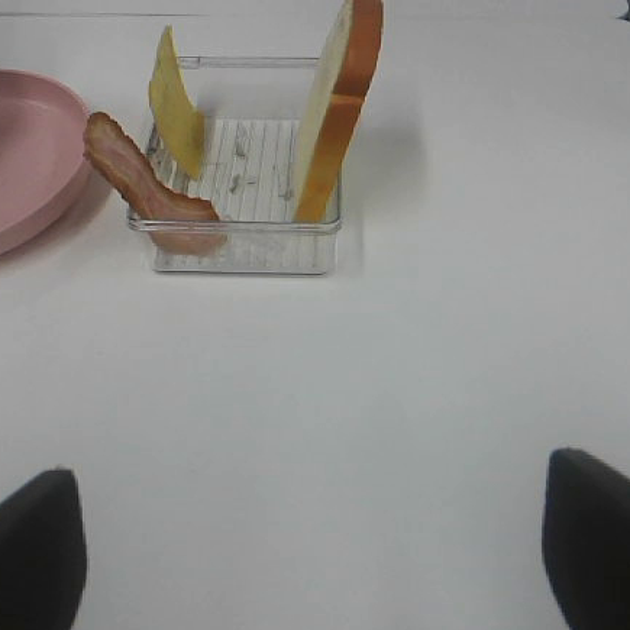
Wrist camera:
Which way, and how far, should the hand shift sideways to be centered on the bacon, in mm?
Approximately 107 millimeters to the left.

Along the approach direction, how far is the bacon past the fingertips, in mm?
About 340 millimeters along the axis.

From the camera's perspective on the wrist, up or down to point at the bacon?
Direction: up.

